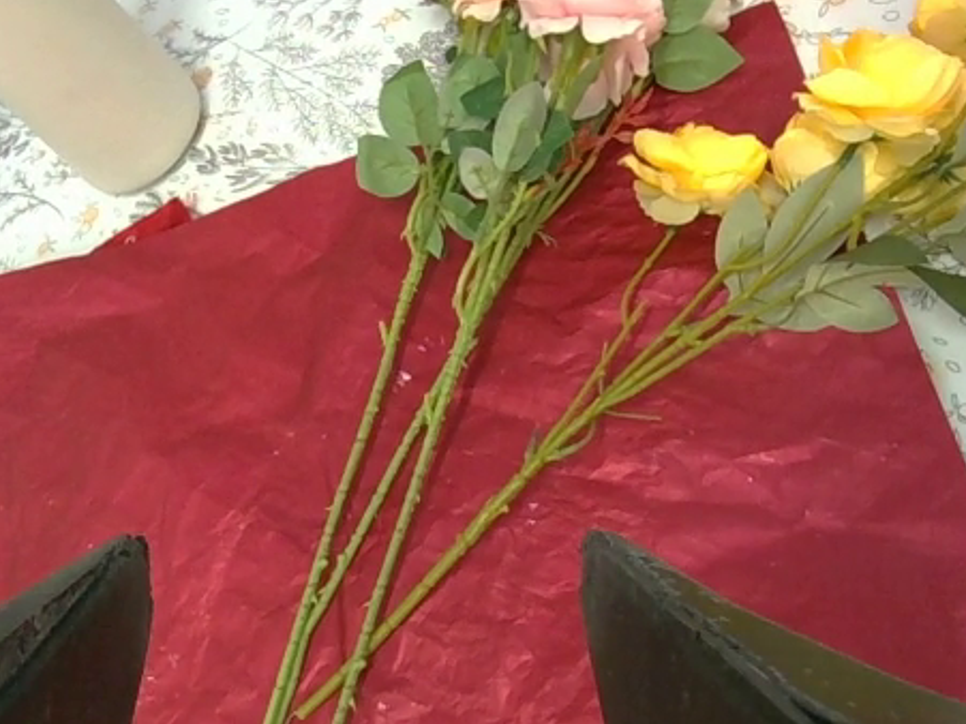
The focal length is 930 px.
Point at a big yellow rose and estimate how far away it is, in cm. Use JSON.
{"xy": [697, 166], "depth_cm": 40.9}
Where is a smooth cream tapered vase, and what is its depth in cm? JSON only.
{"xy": [16, 9], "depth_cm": 49.0}
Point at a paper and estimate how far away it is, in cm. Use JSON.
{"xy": [155, 365], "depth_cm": 54.7}
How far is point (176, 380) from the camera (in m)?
0.538
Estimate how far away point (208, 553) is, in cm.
48.9
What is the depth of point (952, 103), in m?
0.365
